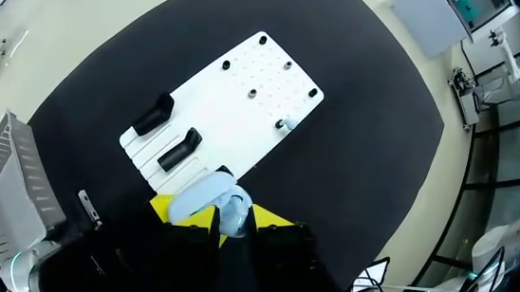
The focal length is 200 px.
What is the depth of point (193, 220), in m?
0.096
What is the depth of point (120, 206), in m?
0.248
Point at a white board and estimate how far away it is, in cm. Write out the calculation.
Pixel: (235, 122)
Edges: (188, 81), (257, 163)
Size in the image = √((257 − 188)² + (163 − 81)²) = 107 px
Real size ≈ 15.9 cm
Distance = focal length × real size ÷ size in the image = 200 × 15.9 ÷ 107 = 29.7 cm
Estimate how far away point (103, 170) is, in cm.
25.4
